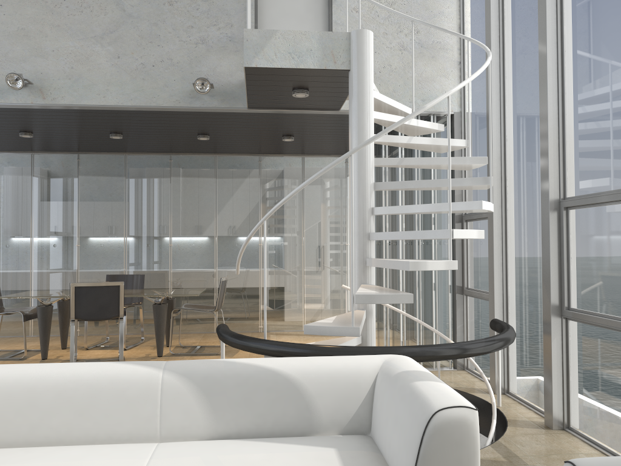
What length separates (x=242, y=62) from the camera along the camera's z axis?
5452mm

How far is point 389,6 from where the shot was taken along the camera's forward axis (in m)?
5.62

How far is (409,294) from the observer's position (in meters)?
3.31

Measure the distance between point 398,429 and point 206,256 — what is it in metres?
6.21

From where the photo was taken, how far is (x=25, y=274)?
785cm

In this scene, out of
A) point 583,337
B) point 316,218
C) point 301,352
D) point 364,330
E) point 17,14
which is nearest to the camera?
point 301,352

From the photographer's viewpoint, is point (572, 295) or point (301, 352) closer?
point (301, 352)

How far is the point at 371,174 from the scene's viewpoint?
167 inches

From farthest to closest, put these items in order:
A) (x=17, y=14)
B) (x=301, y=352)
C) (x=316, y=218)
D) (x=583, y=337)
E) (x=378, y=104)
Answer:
(x=316, y=218)
(x=17, y=14)
(x=378, y=104)
(x=583, y=337)
(x=301, y=352)

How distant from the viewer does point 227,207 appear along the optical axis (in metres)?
8.14

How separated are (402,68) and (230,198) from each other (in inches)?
140

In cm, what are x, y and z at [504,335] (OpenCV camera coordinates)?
(130, 68, 360)

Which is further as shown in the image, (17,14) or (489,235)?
(17,14)

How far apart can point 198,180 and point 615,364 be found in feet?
20.3

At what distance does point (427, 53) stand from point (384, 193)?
1.54 meters

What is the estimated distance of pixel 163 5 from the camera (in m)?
5.39

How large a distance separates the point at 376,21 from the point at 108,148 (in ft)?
13.9

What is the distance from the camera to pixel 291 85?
15.4 feet

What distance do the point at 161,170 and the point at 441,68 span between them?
4.39 meters

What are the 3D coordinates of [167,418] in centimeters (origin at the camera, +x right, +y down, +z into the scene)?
(-68, 88, 256)

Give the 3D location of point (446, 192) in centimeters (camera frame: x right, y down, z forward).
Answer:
(144, -43, 570)

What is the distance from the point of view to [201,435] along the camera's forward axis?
257 cm

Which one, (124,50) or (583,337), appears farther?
(124,50)
